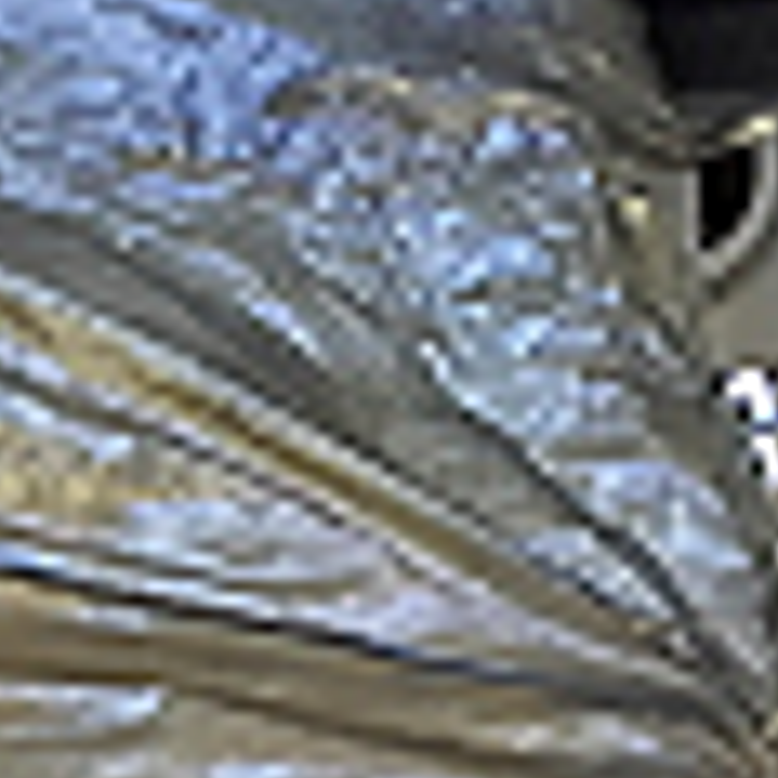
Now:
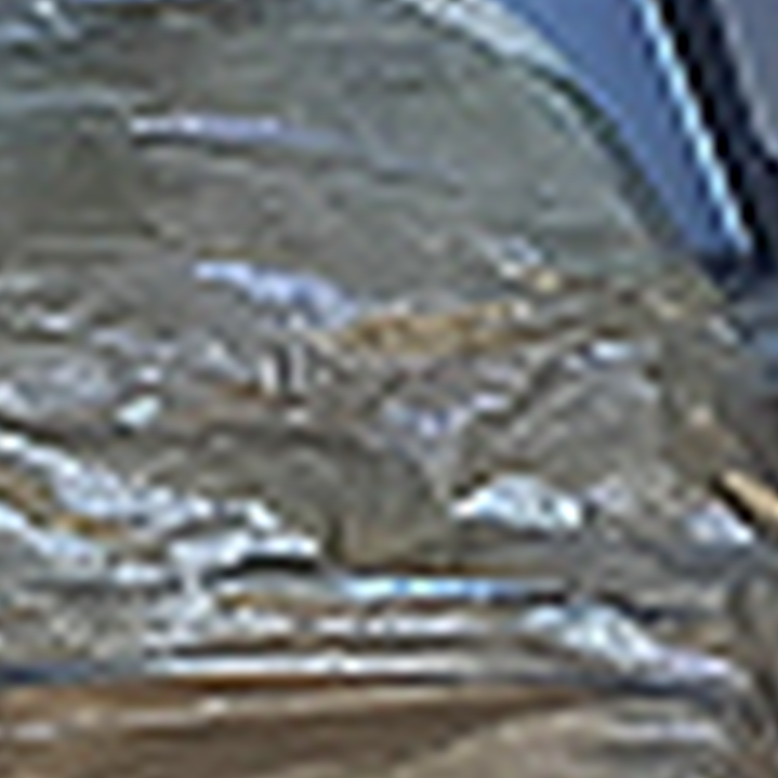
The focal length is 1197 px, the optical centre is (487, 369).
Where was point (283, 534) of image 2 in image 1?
out of view
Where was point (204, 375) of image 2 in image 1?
out of view
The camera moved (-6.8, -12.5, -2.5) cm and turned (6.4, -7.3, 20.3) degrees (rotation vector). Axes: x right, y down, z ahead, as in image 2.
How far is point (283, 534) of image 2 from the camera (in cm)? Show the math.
Match in image 1: out of view, so can't triangulate
Depth: about 13.7 cm
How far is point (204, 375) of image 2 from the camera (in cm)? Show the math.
Match in image 1: out of view, so can't triangulate
Depth: about 14.3 cm
